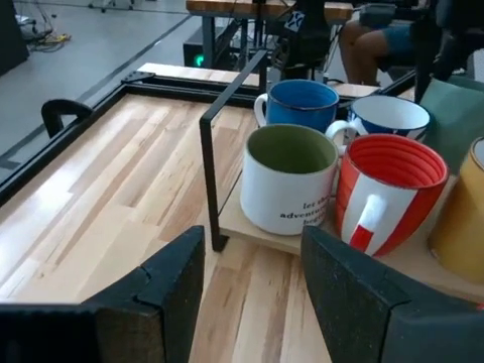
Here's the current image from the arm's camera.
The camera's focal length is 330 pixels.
[INFO] the thin wooden board at (x=410, y=258) in-plane gripper correction (mm; use signs: + is right and down): (180, 133)
[INFO] the blue mug at (x=300, y=94) distance from fingertips (mm): 352
[INFO] the thin wooden board at (x=410, y=258) forward separation from fingertips along the approach axis (mm): 196
